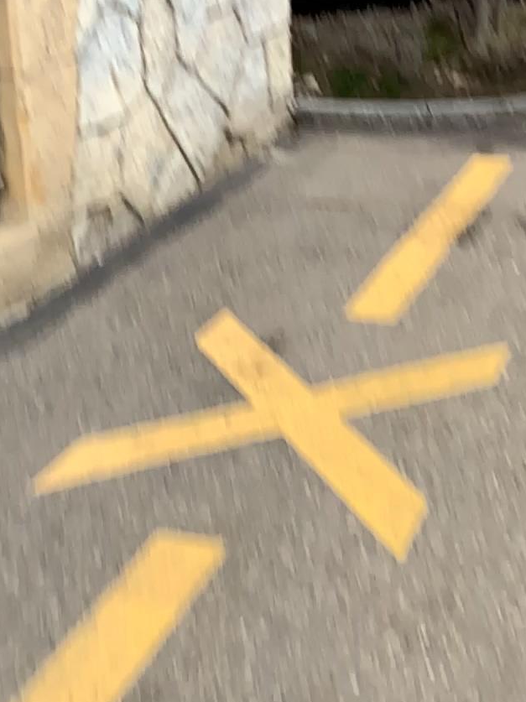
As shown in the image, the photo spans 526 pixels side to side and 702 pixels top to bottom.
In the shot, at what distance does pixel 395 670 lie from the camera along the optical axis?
88.7 inches

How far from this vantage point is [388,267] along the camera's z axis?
4097 mm

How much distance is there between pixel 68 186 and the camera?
3869 mm

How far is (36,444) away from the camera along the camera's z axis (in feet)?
9.92

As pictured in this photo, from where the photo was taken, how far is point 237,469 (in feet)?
9.45

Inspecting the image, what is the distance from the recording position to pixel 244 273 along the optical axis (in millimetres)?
4077

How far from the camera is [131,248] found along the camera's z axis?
4287mm

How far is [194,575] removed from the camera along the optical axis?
2.53 m

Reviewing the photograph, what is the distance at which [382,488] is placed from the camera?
106 inches
